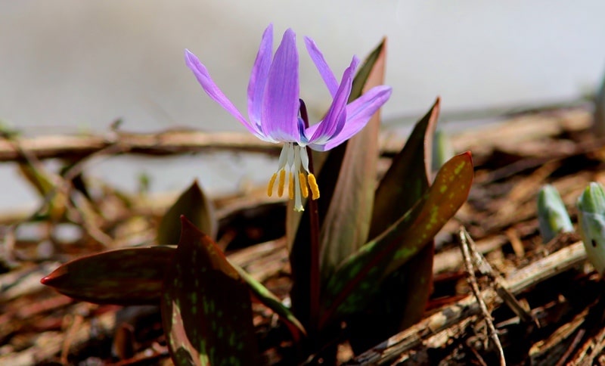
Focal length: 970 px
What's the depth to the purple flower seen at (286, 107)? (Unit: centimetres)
Close to 25.9 cm.
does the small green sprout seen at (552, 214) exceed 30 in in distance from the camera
No
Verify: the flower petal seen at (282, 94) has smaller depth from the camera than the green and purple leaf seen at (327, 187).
Yes
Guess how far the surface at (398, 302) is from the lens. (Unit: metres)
0.322 m or so.
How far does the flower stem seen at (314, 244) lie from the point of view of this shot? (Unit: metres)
0.301 m.
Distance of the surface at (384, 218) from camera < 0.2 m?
No
